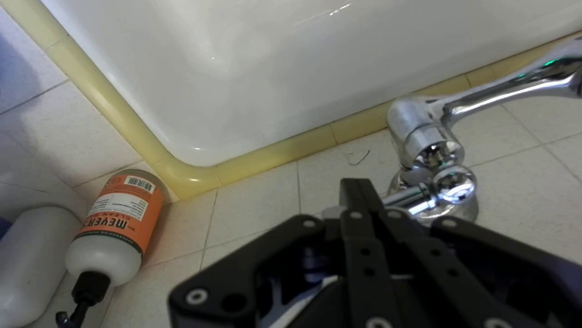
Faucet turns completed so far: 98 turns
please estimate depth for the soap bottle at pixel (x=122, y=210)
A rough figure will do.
Around 34 cm.

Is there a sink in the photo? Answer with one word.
Yes

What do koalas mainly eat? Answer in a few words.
Eucalyptus leaves

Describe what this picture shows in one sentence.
A black gripper reaches toward a chrome faucet on a tiled counter beside a white sink, with an orange-labelled Meyer's bottle and another white container on the left.

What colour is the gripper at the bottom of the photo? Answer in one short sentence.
The gripper is black.

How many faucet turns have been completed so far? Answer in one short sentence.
98 turns have been completed so far.

